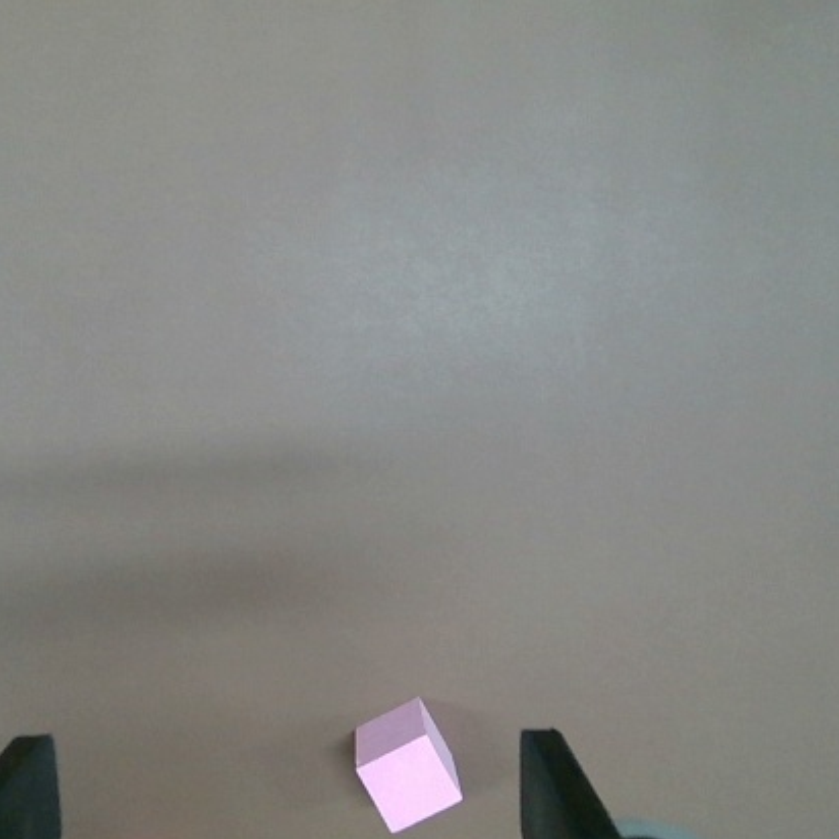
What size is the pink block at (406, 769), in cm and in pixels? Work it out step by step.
Real span ≈ 8.0 cm
Endpoints: (381, 718), (430, 816)
Span in the image = √((430 - 381)² + (816 - 718)²) = 110 px
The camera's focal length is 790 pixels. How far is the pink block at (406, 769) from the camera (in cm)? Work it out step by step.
Distance = focal length × real span / span in the image = 790 × 8.0 / 110 = 57.5 cm
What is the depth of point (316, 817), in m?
0.651
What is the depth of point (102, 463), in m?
0.613
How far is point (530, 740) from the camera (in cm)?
15.5
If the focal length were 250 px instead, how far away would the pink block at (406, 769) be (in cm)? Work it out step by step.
Distance = focal length × real span / span in the image = 250 × 8.0 / 110 = 18.2 cm
